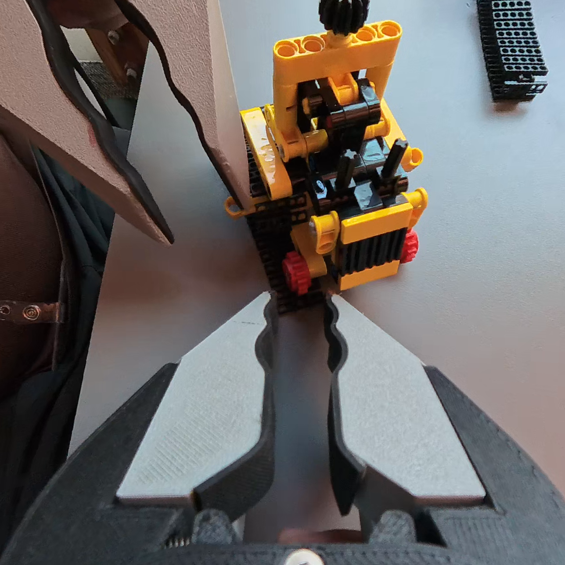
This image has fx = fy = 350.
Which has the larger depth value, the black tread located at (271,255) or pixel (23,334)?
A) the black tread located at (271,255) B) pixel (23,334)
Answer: B) pixel (23,334)
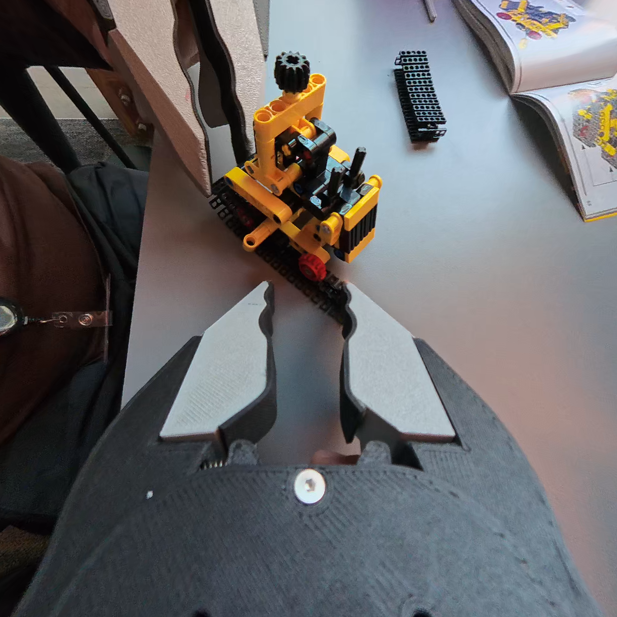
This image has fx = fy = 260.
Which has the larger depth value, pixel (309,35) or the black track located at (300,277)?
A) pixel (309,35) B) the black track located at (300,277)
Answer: A) pixel (309,35)
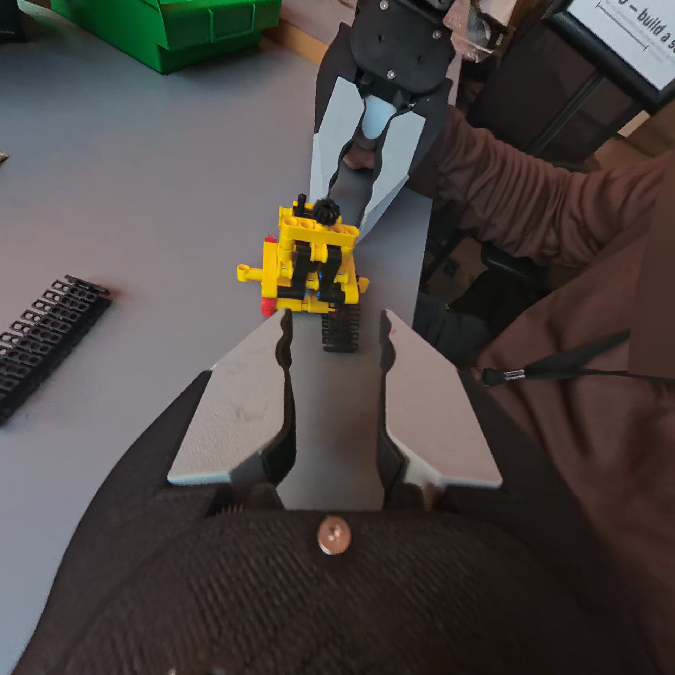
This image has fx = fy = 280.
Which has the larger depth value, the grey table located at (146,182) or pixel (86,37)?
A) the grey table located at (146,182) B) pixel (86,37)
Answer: B) pixel (86,37)
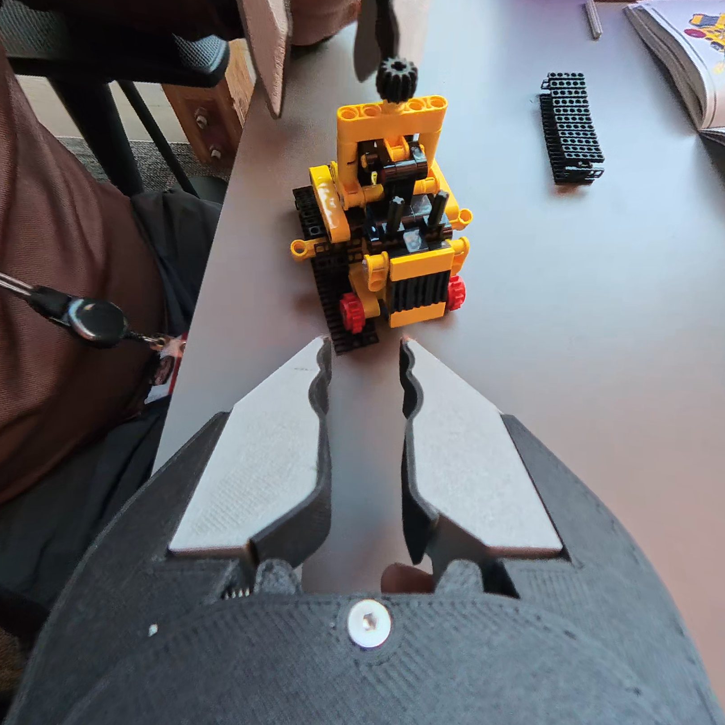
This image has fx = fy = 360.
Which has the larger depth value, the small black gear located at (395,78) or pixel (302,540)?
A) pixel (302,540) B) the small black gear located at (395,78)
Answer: B) the small black gear located at (395,78)
